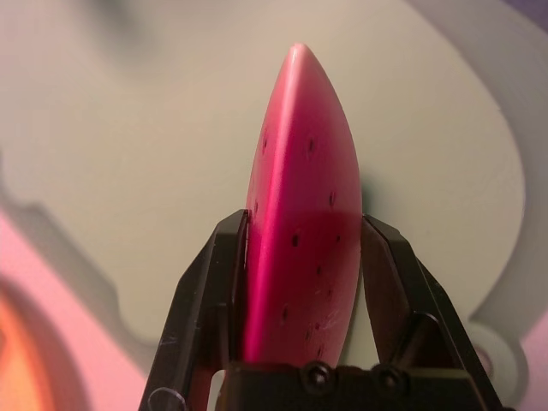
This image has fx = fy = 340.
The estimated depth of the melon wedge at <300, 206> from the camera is 9 cm.
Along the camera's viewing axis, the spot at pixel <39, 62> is 19 cm out.
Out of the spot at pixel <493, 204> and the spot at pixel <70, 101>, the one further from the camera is the spot at pixel <70, 101>.
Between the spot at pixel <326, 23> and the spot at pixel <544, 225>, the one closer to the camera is the spot at pixel <544, 225>.
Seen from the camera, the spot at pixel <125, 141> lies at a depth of 17 cm.
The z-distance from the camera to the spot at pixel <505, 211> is 12 cm.
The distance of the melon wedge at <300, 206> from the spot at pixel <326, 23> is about 9 cm.
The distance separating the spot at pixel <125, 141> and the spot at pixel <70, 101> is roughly 4 cm.
